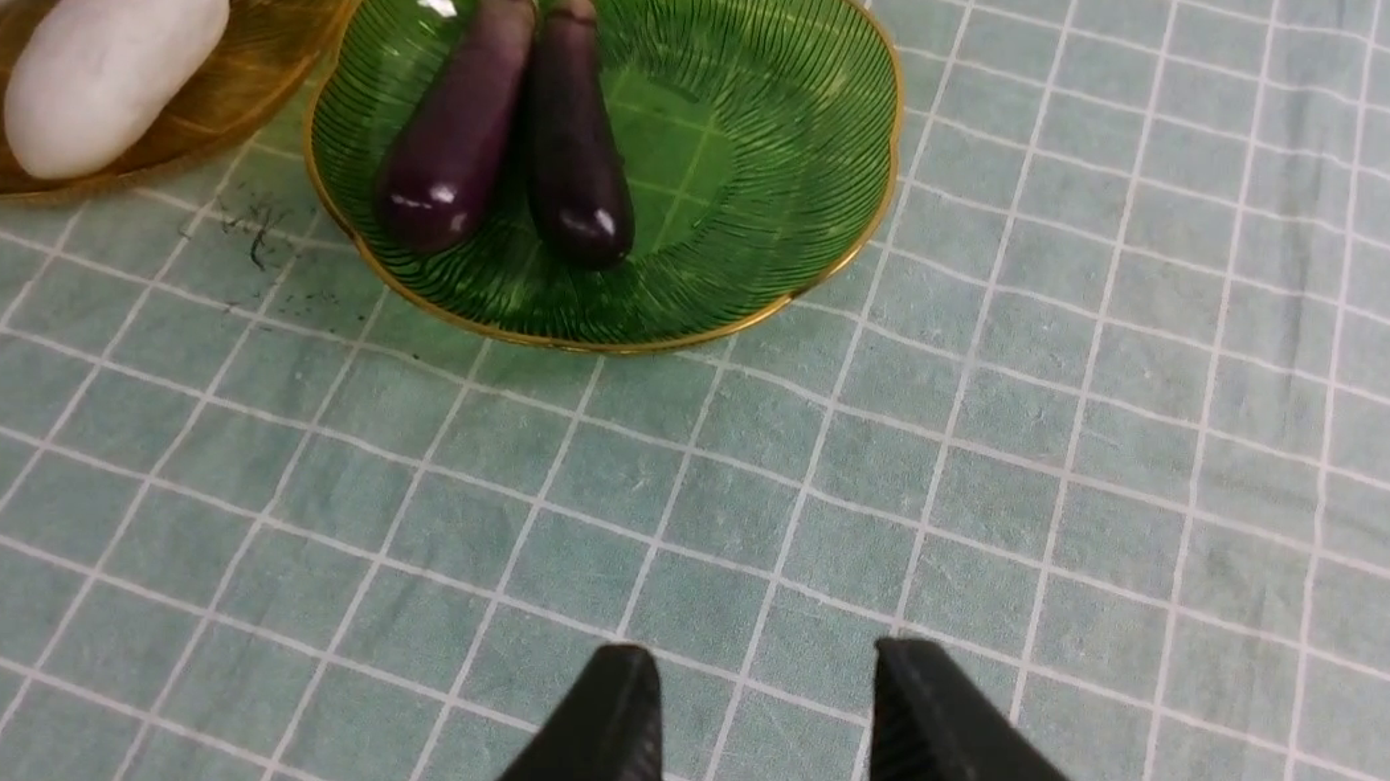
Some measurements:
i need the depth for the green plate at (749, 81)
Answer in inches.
22.1 in
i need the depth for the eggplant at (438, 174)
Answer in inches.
18.9 in
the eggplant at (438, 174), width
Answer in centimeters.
3.8 cm
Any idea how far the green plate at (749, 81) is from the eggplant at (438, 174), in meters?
0.162 m
